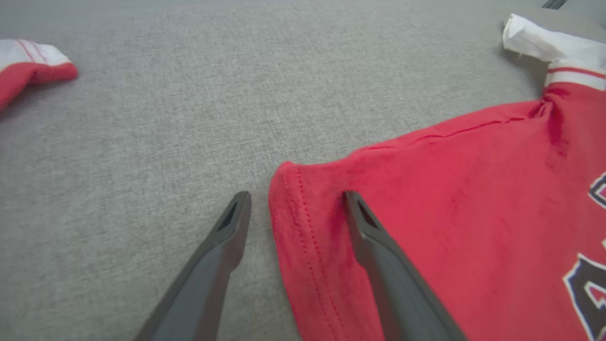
Is it the case that the surface at 369,31 is closer to the camera than the red cloth @ 450,189? No
how far apart the surface at 207,274 and the red cloth @ 450,189 Looks like 13.3 cm.
Who is nearer to the camera, the surface at 207,274 or the surface at 402,207? The surface at 207,274 is closer to the camera.
